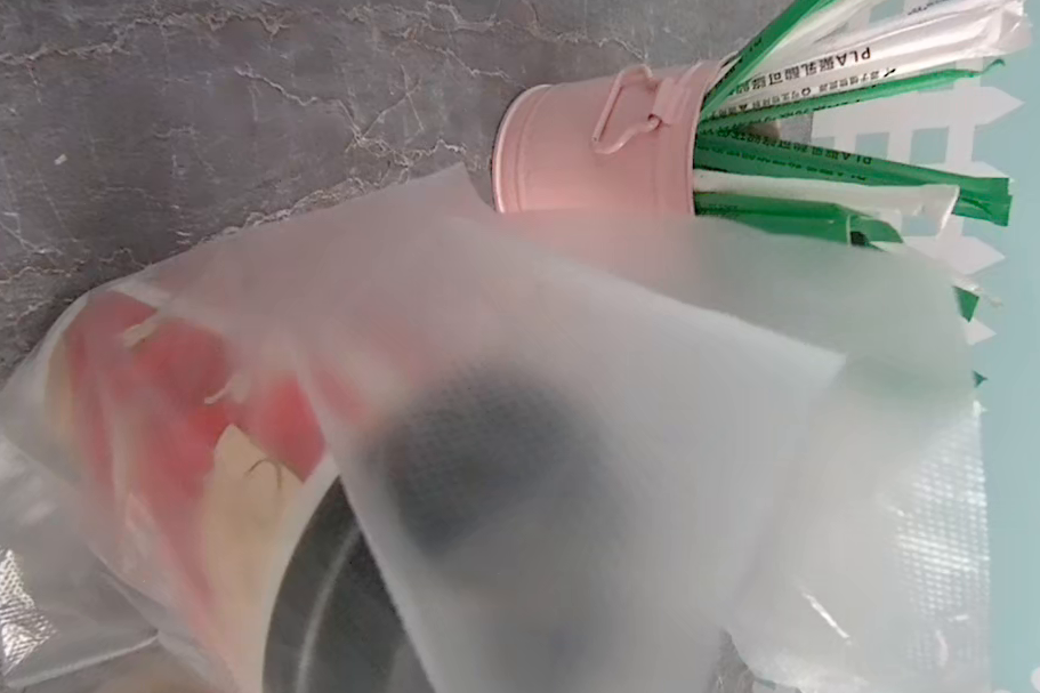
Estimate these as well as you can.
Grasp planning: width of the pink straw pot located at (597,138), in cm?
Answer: 5.9 cm wide.
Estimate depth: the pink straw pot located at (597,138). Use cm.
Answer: Roughly 34.5 cm from the viewpoint.
